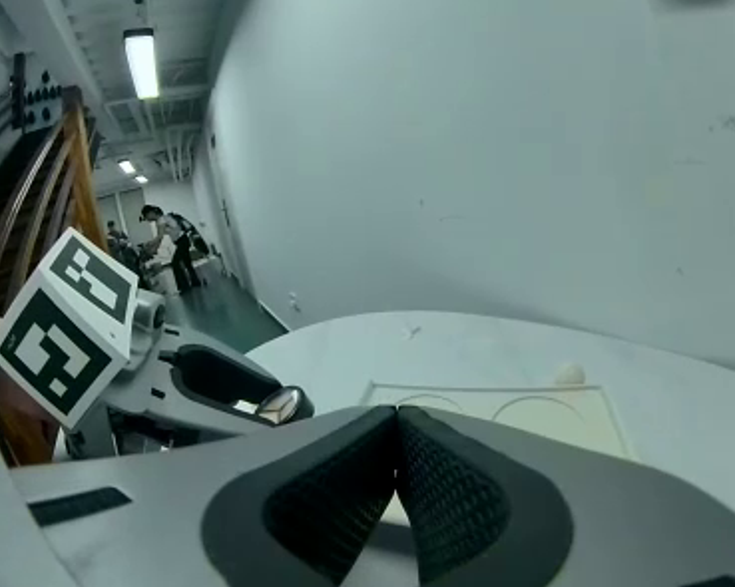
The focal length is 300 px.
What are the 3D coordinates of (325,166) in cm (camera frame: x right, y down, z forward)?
(-15.1, -44.0, 99.2)

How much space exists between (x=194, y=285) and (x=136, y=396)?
4.438 metres

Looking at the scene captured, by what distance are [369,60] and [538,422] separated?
818 millimetres

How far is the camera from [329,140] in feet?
3.013

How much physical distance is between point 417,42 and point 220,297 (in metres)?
3.664

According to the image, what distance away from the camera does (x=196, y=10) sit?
61.30 inches

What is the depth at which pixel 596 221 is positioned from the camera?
0.367 m

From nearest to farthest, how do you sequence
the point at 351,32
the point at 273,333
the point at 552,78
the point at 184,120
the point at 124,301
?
1. the point at 124,301
2. the point at 552,78
3. the point at 351,32
4. the point at 273,333
5. the point at 184,120

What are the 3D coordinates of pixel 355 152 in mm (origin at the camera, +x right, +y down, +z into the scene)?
(-39, -409, 819)

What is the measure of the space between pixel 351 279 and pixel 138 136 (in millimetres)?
3988

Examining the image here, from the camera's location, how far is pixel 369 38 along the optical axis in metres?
0.602

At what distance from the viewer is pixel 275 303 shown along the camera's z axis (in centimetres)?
238.9

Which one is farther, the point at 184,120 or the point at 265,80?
the point at 184,120

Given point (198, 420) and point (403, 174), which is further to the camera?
point (403, 174)

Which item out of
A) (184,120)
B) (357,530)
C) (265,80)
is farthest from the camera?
(184,120)

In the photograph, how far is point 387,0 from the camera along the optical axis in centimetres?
50.8

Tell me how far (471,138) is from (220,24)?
2512 millimetres

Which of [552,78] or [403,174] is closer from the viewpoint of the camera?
[552,78]

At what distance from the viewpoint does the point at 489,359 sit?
1.466 feet

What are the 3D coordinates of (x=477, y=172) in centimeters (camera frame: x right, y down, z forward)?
(20.4, -22.7, 51.4)

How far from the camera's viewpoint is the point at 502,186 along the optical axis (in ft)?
1.578

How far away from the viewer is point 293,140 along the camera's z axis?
1146 mm

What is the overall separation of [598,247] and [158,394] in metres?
0.541
